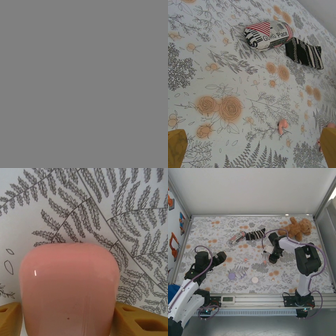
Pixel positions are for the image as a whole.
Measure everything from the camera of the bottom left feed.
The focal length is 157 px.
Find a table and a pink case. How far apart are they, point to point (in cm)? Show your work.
Table: at (55, 189), depth ≈ 6.8 cm
Pink case: at (69, 277), depth ≈ 6.3 cm
Gap across the image ≈ 3.7 cm
Depth gap = 6.8 − 6.3 = 0.5 cm
Distance = √(gap across the image² + depth gap²) = √(3.7² + 0.5²) = 3.7 cm
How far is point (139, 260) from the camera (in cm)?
8.1
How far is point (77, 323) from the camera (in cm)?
7.1
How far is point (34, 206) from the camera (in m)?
0.07
